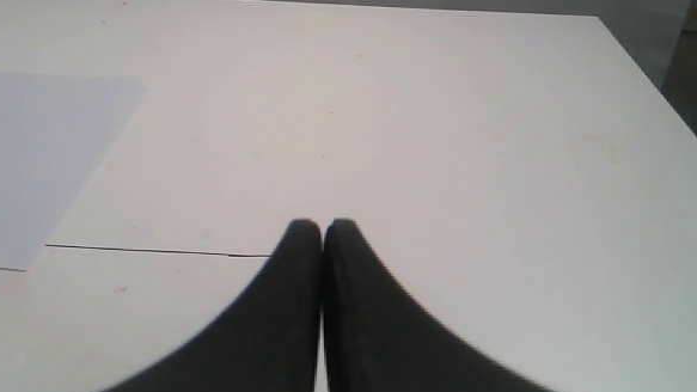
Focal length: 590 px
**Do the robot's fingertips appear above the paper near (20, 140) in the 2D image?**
No.

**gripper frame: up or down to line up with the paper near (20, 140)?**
Down.

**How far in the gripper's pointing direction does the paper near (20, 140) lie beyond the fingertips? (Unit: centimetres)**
Approximately 30.7 cm.

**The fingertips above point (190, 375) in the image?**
Yes.

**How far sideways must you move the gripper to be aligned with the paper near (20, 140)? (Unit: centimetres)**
Left: 21.2 cm.

